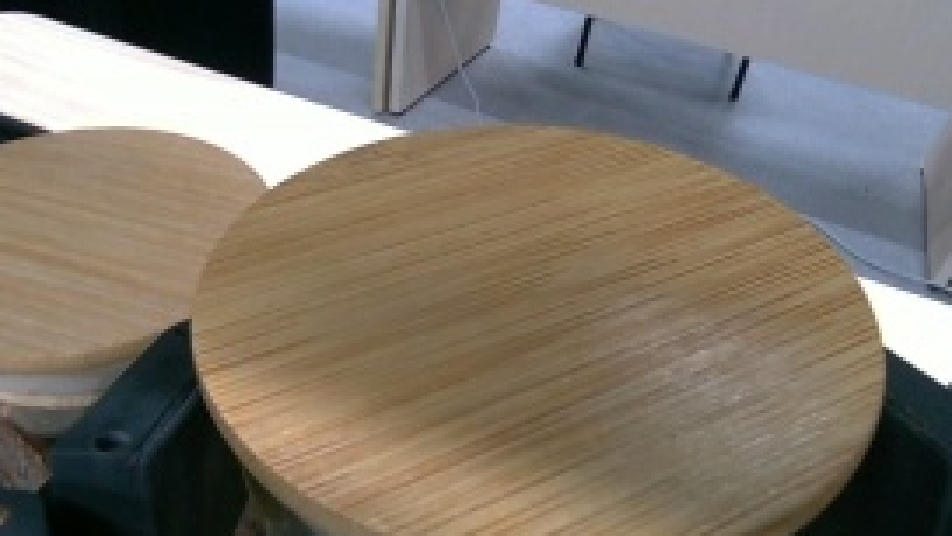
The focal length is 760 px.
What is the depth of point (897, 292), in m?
0.316
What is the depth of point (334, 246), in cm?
7.1
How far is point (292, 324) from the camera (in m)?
0.063
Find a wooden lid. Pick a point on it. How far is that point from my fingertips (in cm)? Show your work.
Where the fingertips would meet: at (493, 350), depth: about 11.2 cm
Wooden lid: at (544, 348), depth: about 6.1 cm
Ahead = object depth - fingertip depth = 6.1 - 11.2 = -5.1 cm
Right of the fingertips: about 0.0 cm
Down from the fingertips: about -0.3 cm
Distance = sqrt(ahead^2 + right^2 + down^2) = sqrt((-5.1)^2 + 0.0^2 + (-0.3)^2) = 5.1 cm
